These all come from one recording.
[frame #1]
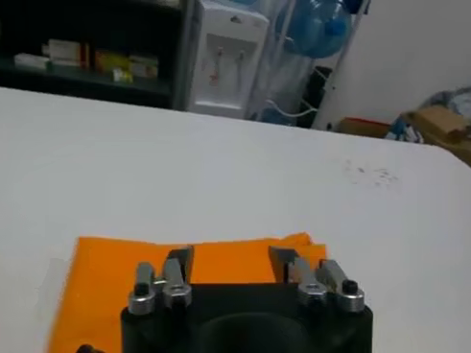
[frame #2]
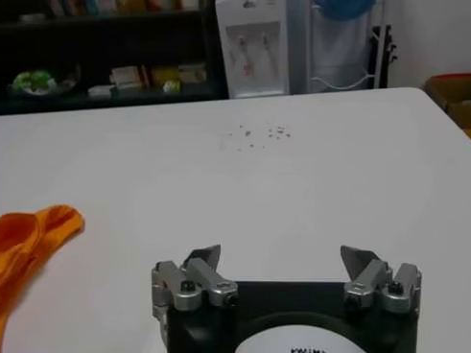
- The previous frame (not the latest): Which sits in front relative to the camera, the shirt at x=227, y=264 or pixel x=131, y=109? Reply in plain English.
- Comparing the shirt at x=227, y=264 with pixel x=131, y=109, the nearer to the camera is the shirt at x=227, y=264.
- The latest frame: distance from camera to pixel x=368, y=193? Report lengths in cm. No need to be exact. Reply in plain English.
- Relative to the camera, pixel x=368, y=193 sits at a depth of 37 centimetres.
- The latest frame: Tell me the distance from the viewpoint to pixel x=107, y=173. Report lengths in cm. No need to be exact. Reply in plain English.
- From the look of it, pixel x=107, y=173 is 49 centimetres from the camera.
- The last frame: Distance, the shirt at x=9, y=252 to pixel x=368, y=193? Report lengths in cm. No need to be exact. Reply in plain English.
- Going straight from the shirt at x=9, y=252 to pixel x=368, y=193 covers 40 centimetres.
